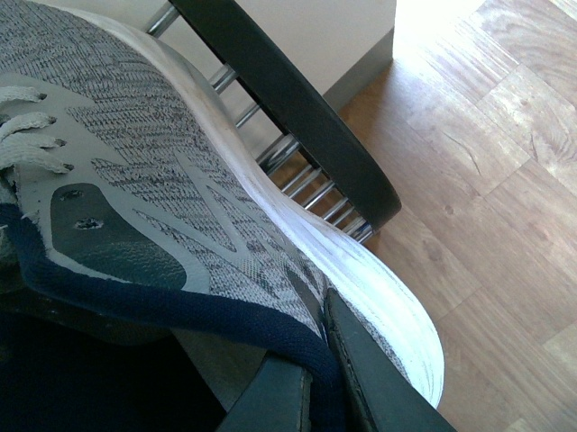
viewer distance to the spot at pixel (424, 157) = 64.7 cm
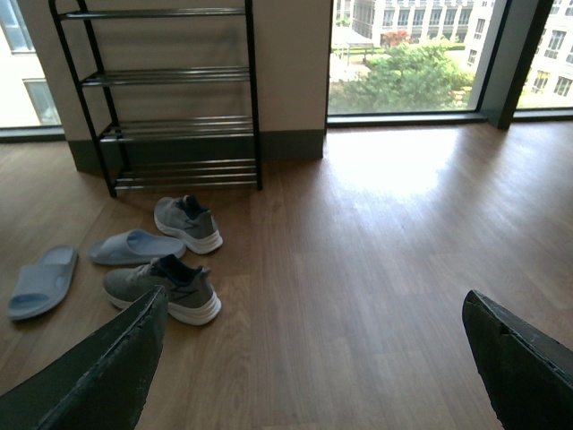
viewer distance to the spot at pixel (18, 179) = 124.4 cm
